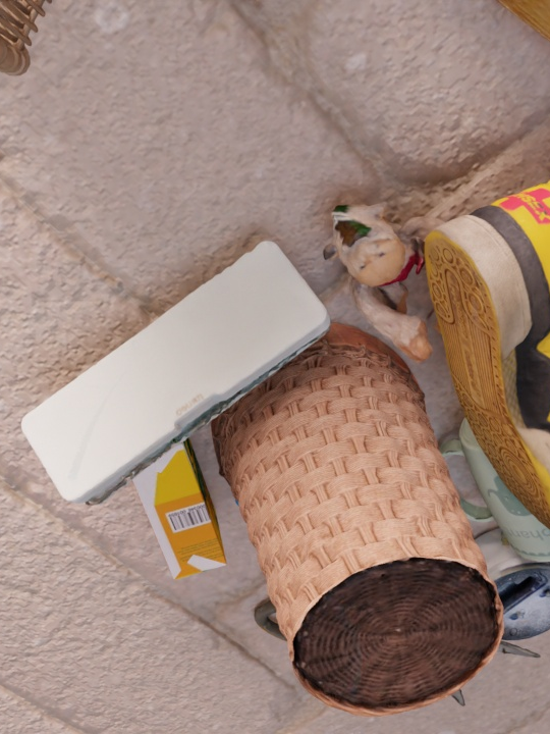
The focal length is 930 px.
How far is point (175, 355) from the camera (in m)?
0.546
